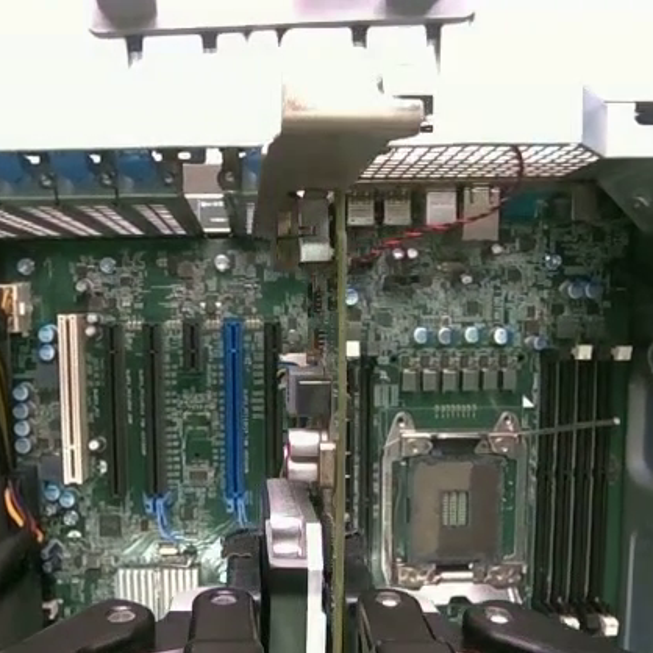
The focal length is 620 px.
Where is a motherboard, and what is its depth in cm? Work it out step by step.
Position in the image: (175, 358)
Edge pixels: (13, 406), (622, 399)
Size in pixels = sqrt((622 - 13)^2 + (406 - 399)^2) = 609 px
True size: about 31.3 cm
Depth = focal length * true size / size in pixels = 620 * 31.3 / 609 = 31.9 cm
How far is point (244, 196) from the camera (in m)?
0.209
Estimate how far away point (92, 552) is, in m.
0.322
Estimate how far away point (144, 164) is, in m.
0.192
